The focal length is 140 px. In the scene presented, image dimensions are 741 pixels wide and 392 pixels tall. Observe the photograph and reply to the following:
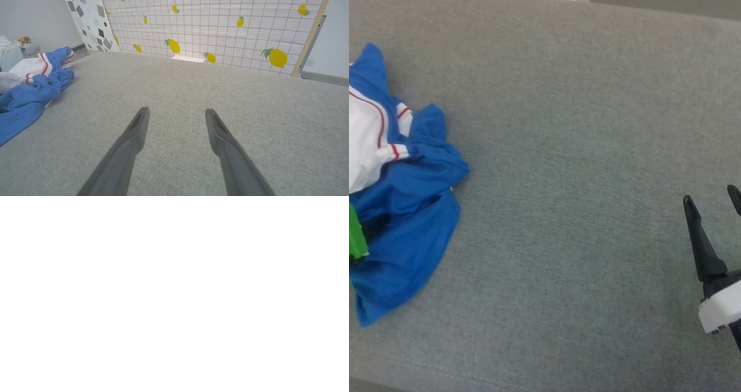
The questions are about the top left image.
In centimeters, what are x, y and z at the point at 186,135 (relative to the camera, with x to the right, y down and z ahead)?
(1.4, 4.4, 16.8)

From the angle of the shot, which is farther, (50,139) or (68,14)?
(68,14)

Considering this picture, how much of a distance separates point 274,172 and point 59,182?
0.215m

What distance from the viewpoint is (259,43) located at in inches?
24.91

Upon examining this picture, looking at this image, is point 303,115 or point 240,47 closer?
point 303,115

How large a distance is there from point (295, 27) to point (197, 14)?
413 mm

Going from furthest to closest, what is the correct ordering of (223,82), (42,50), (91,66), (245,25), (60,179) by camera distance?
1. (42,50)
2. (245,25)
3. (91,66)
4. (223,82)
5. (60,179)

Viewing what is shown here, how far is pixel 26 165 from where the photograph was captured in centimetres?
16.2

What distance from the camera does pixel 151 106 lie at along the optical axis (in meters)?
0.215

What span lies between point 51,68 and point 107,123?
0.236 metres

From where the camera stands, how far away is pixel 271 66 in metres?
0.660

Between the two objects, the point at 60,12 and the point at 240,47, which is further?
the point at 60,12

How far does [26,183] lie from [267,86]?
0.355 m

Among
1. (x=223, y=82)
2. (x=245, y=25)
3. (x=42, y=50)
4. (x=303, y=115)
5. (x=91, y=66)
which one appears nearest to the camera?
(x=303, y=115)

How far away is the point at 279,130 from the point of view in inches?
6.44

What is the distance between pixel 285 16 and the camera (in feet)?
1.746

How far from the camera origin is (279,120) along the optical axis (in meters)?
0.176

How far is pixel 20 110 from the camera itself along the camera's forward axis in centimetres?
22.2

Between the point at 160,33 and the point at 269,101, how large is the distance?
0.808 m

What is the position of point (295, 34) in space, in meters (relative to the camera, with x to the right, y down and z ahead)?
(0.478, -0.249, 0.547)

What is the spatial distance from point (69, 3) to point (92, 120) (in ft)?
4.628

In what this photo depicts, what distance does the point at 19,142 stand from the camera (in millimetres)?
193

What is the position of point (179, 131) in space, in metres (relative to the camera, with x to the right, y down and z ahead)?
(0.006, 0.041, 0.173)
